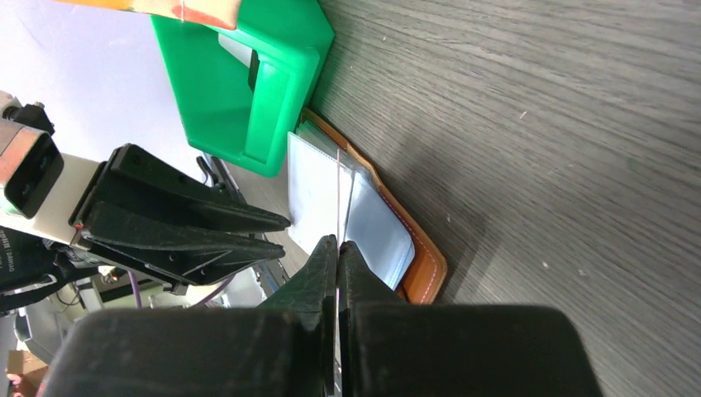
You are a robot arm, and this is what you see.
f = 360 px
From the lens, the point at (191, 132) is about 25 cm away.
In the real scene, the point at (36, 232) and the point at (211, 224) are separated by 10 cm, point to point.
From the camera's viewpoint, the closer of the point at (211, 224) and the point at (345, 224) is the point at (345, 224).
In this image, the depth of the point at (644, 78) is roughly 9 cm.
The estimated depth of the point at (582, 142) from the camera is 10 cm.
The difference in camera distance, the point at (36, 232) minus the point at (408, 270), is 5 cm.
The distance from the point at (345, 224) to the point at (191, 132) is 14 cm.
